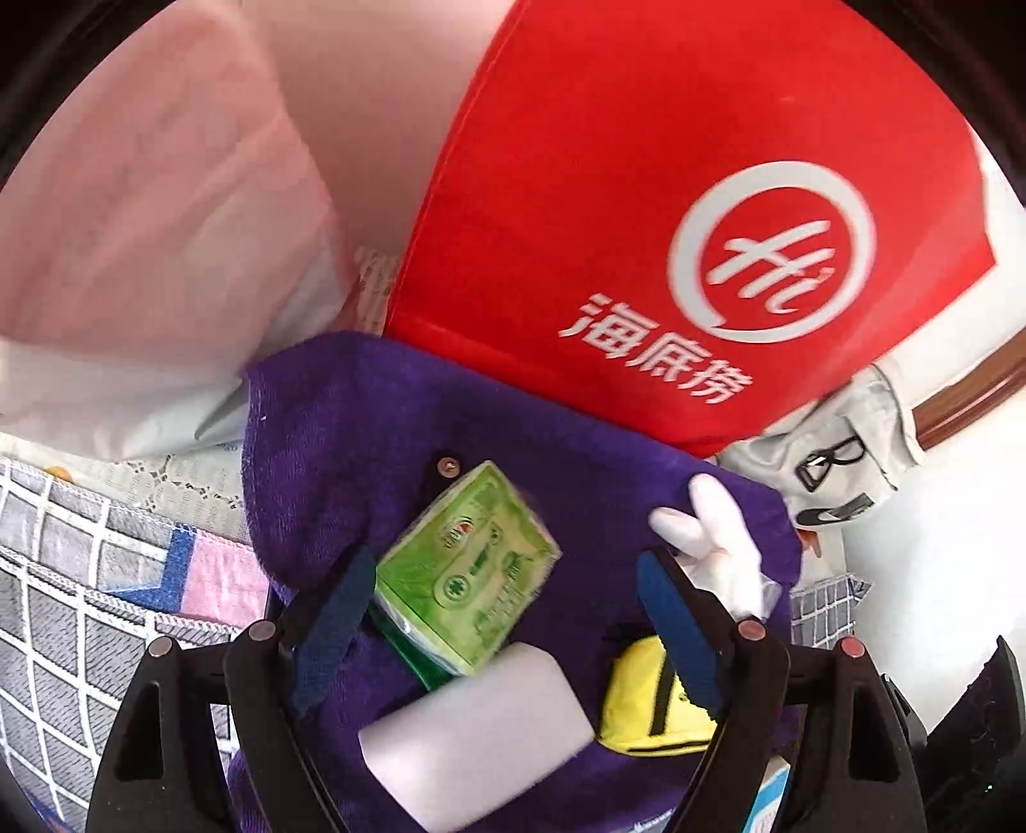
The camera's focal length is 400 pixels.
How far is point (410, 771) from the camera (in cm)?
9.5
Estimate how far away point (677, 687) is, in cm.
16.1
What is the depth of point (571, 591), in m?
0.19
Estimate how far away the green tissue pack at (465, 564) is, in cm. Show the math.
Physical size ≈ 5.4 cm
Edges: (418, 519), (520, 616)
Apparent size = √((520 - 418)² + (616 - 519)²) = 141 px
Distance = focal length × physical size / apparent size = 400 × 5.4 / 141 = 15.3 cm
